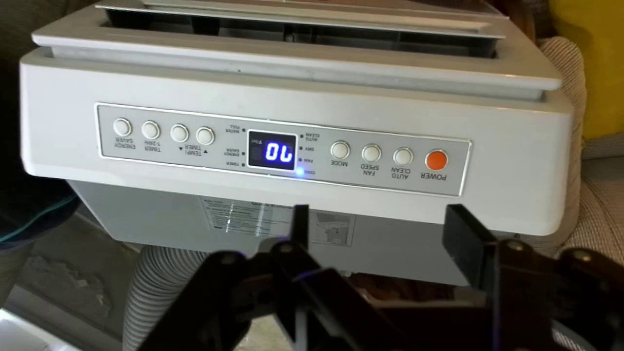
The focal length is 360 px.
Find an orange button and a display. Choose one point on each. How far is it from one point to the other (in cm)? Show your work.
Orange button: pixel (436, 161), depth ≈ 28.9 cm
Display: pixel (271, 147), depth ≈ 30.1 cm
Gap across the image ≈ 13.5 cm
Depth gap = 30.1 - 28.9 = 1.2 cm
Distance = √(gap across the image² + depth gap²) = √(13.5² + 1.2²) = 13.6 cm
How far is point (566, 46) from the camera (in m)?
0.451
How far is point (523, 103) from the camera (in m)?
0.279
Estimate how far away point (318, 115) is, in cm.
28.9
